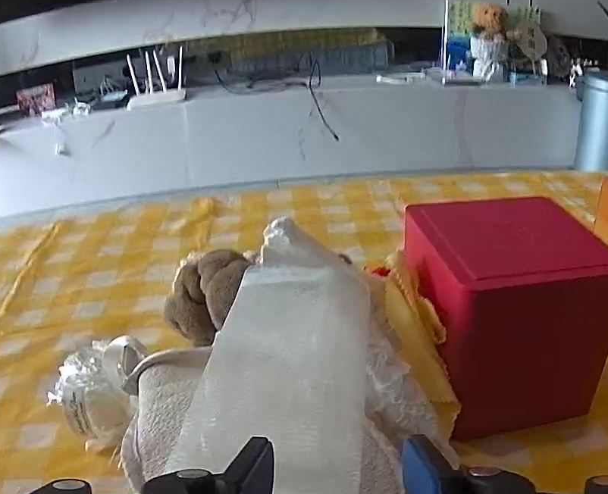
### Tell me how far it is between the spot at pixel column 73, row 202 and the brown plush toy located at column 203, row 294.
Approximately 1.70 meters.

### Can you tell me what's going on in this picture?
A pile of pale cloths and wrapping, with a brown plush item and a clear plastic-wrapped item beside it, sits next to a red box on a checkered tablecloth, with a router and other small things on a ledge behind.

### Need depth of the spot at pixel column 318, row 6 from the camera.
Approximately 1.91 meters.

### Estimate depth: the spot at pixel column 293, row 461.
Approximately 0.23 meters.

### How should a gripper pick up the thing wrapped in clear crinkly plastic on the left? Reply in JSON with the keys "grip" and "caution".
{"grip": "close gently around the solid body rather than the loose plastic", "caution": "the wrapping may slip or tear, so lift slowly"}

### Determine whether the spot at pixel column 73, row 202 or the brown plush toy located at column 203, row 294 is closer to the camera.
The brown plush toy located at column 203, row 294.

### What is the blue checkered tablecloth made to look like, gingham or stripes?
It's yellow and white, in a gingham check.

